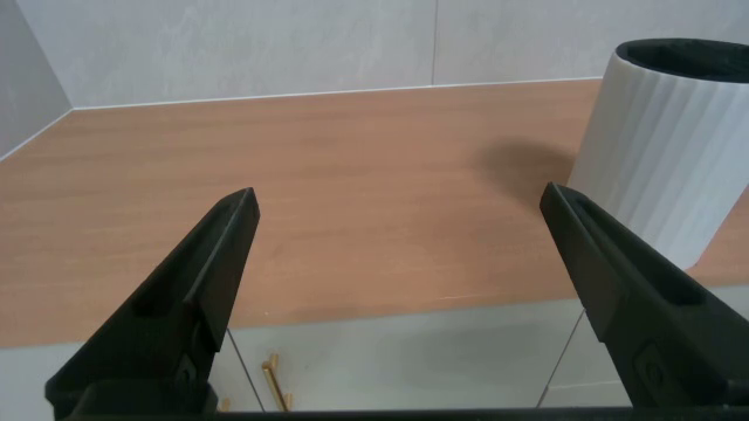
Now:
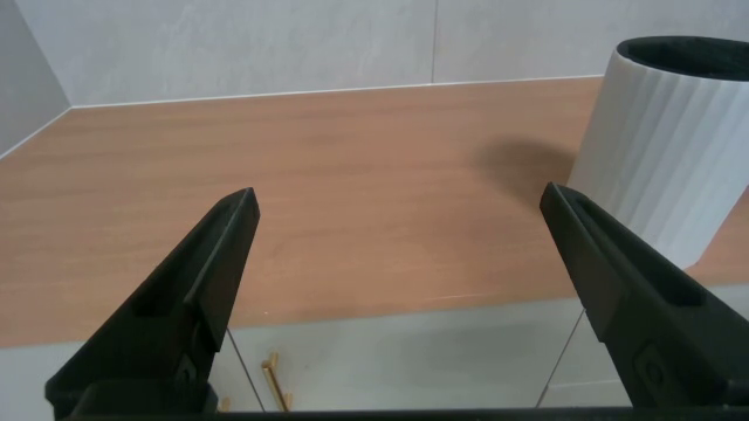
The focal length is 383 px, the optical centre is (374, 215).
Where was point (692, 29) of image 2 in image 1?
[691, 32]
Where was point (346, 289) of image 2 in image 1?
[347, 290]
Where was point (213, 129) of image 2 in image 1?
[214, 130]
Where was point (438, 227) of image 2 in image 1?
[438, 228]
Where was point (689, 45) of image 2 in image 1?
[688, 46]
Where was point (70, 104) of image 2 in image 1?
[72, 106]
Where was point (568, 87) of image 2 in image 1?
[567, 89]
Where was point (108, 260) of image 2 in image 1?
[109, 260]
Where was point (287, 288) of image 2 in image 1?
[287, 288]
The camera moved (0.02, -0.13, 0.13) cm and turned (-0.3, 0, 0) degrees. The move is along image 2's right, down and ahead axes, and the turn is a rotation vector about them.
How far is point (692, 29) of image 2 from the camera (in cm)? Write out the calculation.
In image 1: (691, 32)
Lens distortion: small
Corrected for the turn = (691, 32) rotated by (0.3, 0, 0) degrees = (692, 30)
Shift in y = 30 − 29 = 1 px, too small to triangulate
Depth ≈ 85.2 cm
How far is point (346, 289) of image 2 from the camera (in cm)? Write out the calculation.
In image 1: (347, 290)
Lens distortion: small
Corrected for the turn = (347, 290) rotated by (0.3, 0, 0) degrees = (347, 288)
Shift in x = 347 − 346 = 1 px, too small to triangulate
Depth ≈ 38.5 cm
